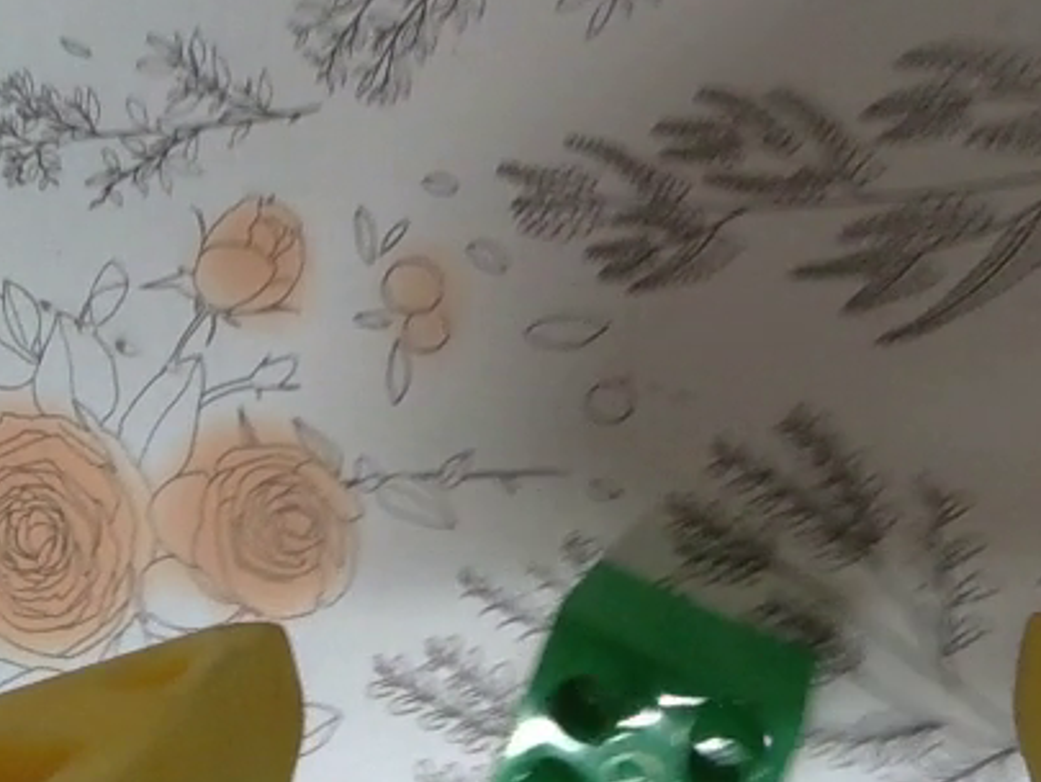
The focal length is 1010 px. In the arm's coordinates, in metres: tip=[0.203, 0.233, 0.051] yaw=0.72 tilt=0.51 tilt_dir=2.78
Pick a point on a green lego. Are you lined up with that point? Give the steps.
Green lego: at (643, 742)
Where the gripper would land: (733, 555)
Offset right in the image ≈ -0.007 m
Offset up in the image ≈ -0.017 m
Image right, in the arm's axes = (cos(yaw), sin(yaw)) = (cos(0.72), sin(0.72)) = (0.752, 0.659)
Image up, in the arm's axes = (-sin(yaw), cos(yaw)) = (-0.659, 0.752)
Move = offset right · image right + offset up · image up = -0.007 · (0.752, 0.659) + (-0.017) · (-0.659, 0.752) = (0.006, -0.017) m
Goal = tip + move = (0.203, 0.233) + (0.006, -0.017) = (0.209, 0.216) m
Length of the move = √(0.006² + (-0.017)²) = 0.018 m
Lined up (within 0.02 m)? 0.018 < 0.02, so yes
